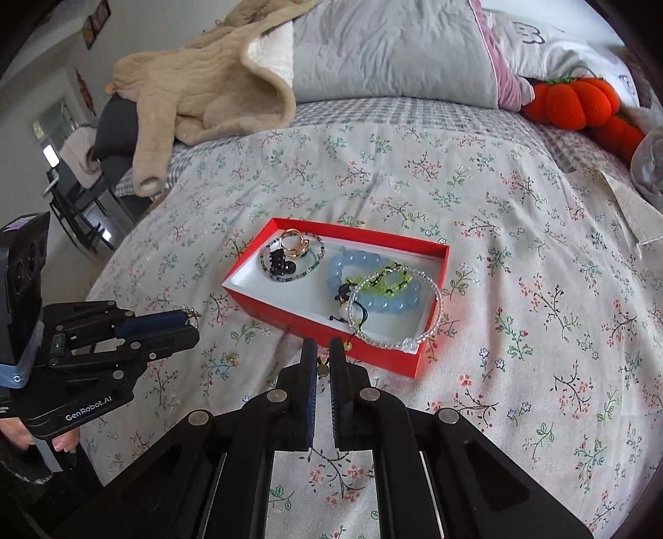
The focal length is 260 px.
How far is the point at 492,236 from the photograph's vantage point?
0.780ft

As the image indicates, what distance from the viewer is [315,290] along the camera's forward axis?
0.205m

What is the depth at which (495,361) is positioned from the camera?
6.62 inches

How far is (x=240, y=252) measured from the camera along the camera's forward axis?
32.9 cm

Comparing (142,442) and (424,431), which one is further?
(142,442)

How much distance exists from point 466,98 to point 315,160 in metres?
0.443

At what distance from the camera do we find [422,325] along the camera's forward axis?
152mm

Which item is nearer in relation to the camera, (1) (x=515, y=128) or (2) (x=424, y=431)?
(2) (x=424, y=431)

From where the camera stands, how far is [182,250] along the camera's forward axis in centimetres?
36.5

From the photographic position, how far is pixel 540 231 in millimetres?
224

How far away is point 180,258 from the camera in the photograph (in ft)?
1.170

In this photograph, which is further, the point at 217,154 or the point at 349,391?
the point at 217,154

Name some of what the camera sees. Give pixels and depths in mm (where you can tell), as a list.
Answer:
- small gold earring [233,358]: 232 mm
- red jewelry box [290,321]
- beige blanket [199,95]: 716 mm

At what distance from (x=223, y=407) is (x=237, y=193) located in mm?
379

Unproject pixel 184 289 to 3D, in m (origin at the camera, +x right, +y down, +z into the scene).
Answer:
(-0.192, 0.013, 0.313)

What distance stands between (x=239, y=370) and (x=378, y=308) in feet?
0.486

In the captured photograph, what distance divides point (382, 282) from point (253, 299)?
0.102 m

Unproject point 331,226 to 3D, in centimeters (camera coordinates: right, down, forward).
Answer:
(0.7, -4.9, 23.1)
